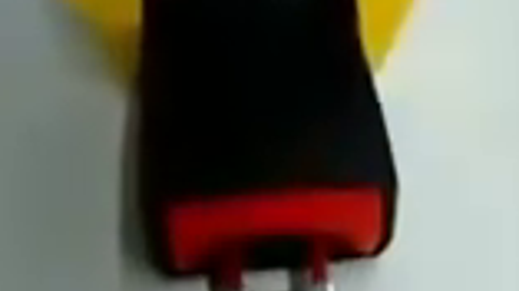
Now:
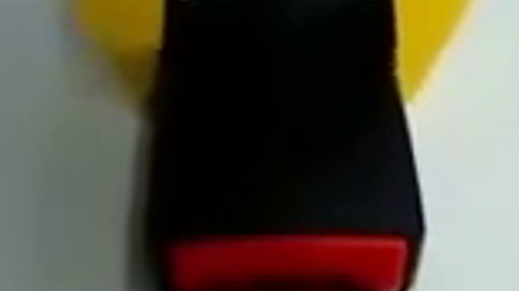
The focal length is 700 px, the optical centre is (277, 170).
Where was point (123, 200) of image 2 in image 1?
[112, 175]
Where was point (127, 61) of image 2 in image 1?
[112, 40]
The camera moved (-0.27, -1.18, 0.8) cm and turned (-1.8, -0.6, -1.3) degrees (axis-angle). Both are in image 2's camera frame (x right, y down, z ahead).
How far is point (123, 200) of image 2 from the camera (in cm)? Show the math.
In image 1: (112, 175)
Lens distortion: small
Without the rotation = (112, 175) rotated by (1.8, 0.6, 1.3) degrees = (120, 149)
Parallax in y = 149 - 200 = -51 px
Pixels from centre = 149 - 170 = -21 px
Depth = (focal length * move down - pixels from centre * move ahead) / parallax = (700 * (-1.18) - (-21) * 0.8) / (-51) = (-826 - (-16.8)) / (-51) = -809.2 / (-51) = 15.9 cm
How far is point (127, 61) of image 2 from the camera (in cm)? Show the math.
In image 1: (112, 40)
Lens distortion: small
Without the rotation = (112, 40) rotated by (1.8, 0.6, 1.3) degrees = (122, 14)
Parallax in y = 14 - 61 = -47 px
Pixels from centre = 14 - 170 = -156 px
Depth = (focal length * move down - pixels from centre * move ahead) / parallax = (700 * (-1.18) - (-156) * 0.8) / (-47) = (-826 - (-124.8)) / (-47) = -701.2 / (-47) = 14.9 cm
